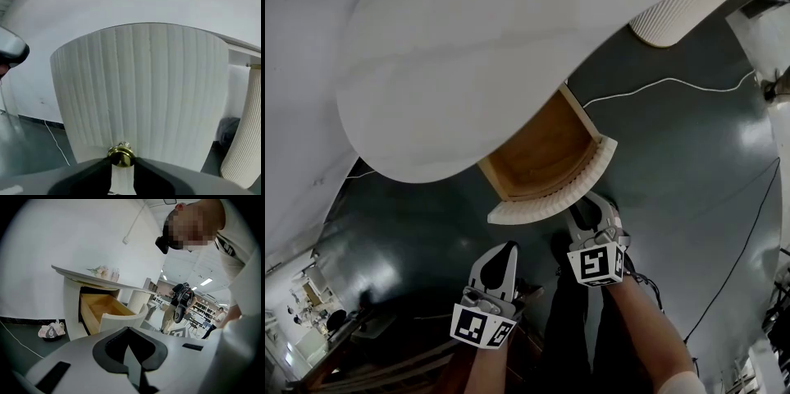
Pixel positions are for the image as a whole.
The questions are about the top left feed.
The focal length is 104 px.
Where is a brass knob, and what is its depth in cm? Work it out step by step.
Position in the image: (121, 154)
Opposite edges: (116, 146), (127, 167)
Apparent size = √((127 − 116)² + (167 − 146)²) = 24 px
Physical size ≈ 2.1 cm
Distance from the camera = focal length × physical size ÷ apparent size = 104 × 2.1 ÷ 24 = 9.1 cm
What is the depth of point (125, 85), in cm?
8.2
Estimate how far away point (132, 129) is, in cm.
9.2
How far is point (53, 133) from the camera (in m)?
1.176
